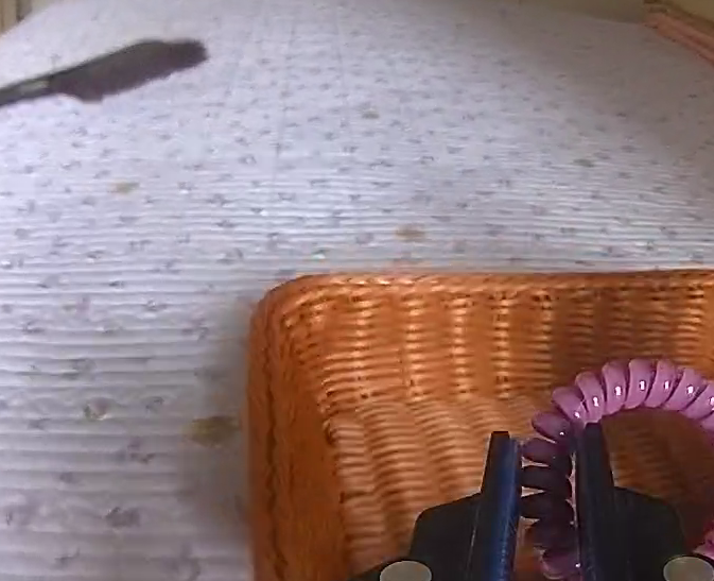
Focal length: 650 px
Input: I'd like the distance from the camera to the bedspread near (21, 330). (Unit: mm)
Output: 350
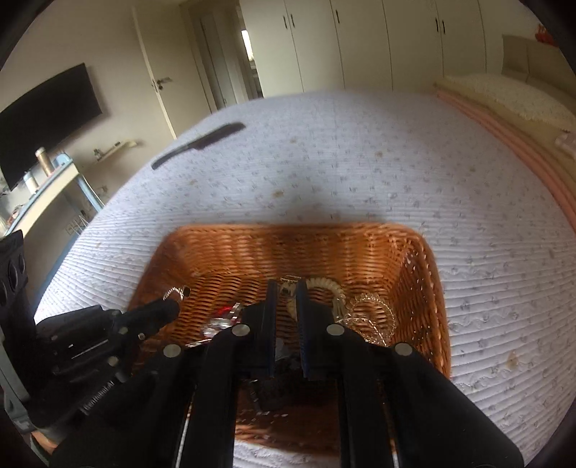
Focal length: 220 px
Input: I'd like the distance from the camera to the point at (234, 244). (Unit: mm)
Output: 239
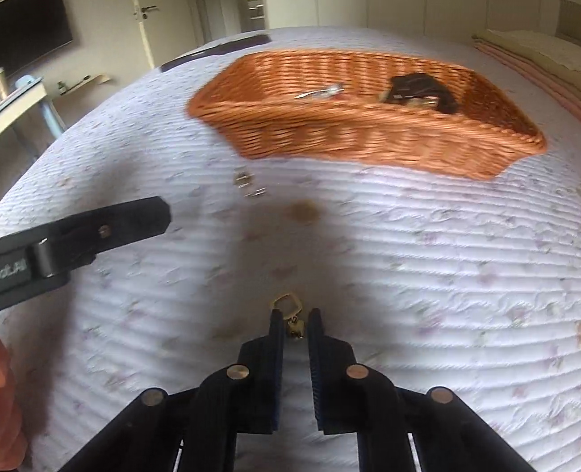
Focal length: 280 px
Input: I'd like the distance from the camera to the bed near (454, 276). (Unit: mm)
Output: 134
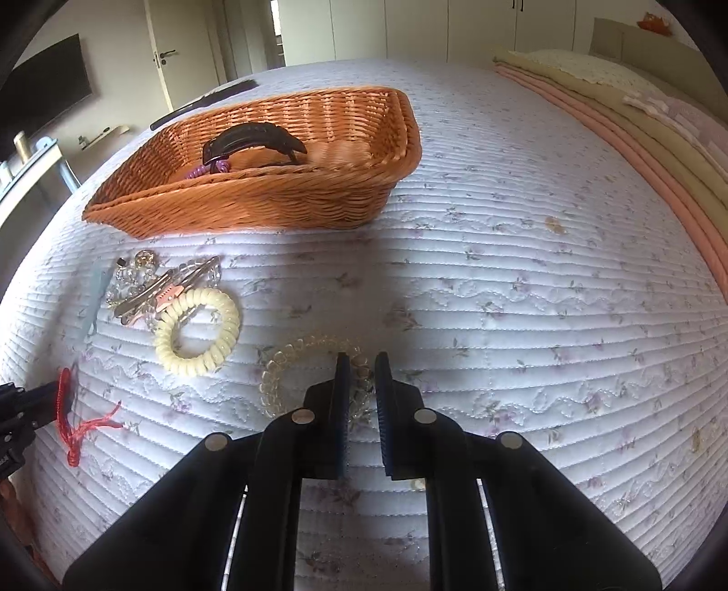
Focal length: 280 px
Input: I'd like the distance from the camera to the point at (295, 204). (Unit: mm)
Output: 158
